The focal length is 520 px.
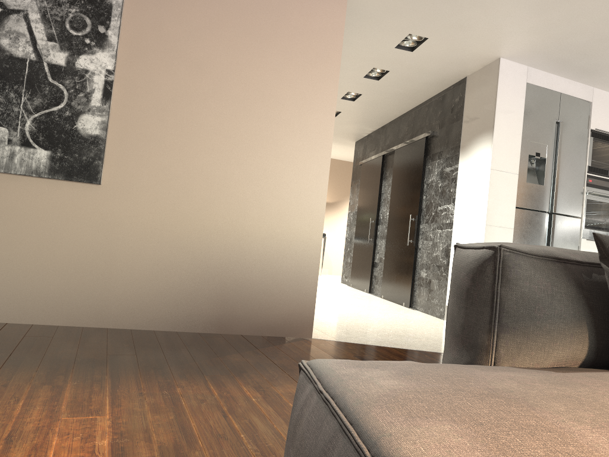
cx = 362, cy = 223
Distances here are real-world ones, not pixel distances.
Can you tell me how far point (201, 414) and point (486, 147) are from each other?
3.73 metres

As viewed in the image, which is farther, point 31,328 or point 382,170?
point 382,170

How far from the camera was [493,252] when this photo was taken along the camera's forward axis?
133 centimetres

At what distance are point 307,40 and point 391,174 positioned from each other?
152 inches

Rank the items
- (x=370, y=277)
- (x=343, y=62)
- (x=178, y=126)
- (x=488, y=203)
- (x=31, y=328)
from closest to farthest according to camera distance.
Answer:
(x=31, y=328), (x=178, y=126), (x=488, y=203), (x=343, y=62), (x=370, y=277)

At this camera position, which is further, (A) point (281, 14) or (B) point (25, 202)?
(A) point (281, 14)

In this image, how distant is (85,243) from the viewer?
3.14 metres

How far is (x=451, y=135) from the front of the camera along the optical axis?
556 centimetres

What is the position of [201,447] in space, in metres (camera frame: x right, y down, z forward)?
(-0.48, 0.66, 1.55)

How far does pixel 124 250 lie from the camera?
320cm

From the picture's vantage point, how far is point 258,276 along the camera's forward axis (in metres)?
3.42

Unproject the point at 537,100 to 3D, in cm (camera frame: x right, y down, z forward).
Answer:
(167, -117, 498)

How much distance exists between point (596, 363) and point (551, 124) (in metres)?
4.15

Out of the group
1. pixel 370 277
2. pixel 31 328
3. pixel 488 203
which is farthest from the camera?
pixel 370 277

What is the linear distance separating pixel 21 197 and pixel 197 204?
978 millimetres

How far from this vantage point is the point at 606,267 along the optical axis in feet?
4.13

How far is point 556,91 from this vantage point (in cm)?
508

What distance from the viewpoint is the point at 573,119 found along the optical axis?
17.0 feet

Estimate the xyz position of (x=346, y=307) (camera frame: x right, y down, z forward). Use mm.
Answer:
(-164, 884, 5466)

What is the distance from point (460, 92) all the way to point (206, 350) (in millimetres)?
3845

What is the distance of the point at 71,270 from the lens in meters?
3.11

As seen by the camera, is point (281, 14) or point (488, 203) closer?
point (281, 14)

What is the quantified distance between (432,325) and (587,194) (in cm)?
209
